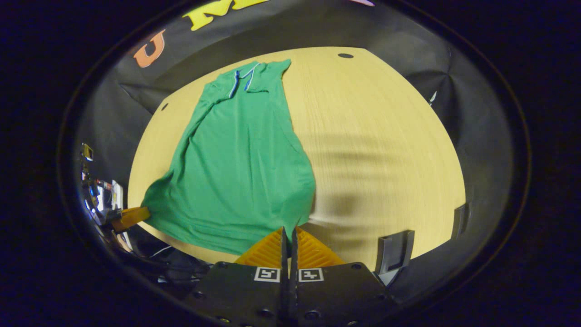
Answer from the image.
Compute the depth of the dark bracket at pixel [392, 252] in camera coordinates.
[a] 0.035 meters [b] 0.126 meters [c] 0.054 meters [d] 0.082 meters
b
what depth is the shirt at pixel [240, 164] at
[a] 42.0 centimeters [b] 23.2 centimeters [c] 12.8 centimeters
b
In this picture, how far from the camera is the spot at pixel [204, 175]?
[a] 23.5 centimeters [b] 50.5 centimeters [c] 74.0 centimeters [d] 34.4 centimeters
a
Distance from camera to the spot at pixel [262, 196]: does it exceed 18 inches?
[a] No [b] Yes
a
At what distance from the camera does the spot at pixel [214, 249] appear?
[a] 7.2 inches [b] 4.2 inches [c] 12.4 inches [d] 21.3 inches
a
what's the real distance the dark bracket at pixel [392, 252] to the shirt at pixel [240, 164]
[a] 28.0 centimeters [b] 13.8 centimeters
a
